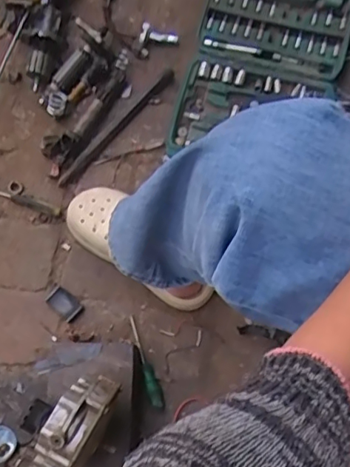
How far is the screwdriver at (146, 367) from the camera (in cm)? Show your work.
Edges: (130, 317), (160, 409)
Actual span across the line of sight ≈ 14.5 cm
Span in the image = √((160 - 130)² + (409 - 317)²) = 97 px
Focal length ≈ 530 px
Distance = focal length · actual span / span in the image = 530 · 14.5 / 97 = 79.2 cm
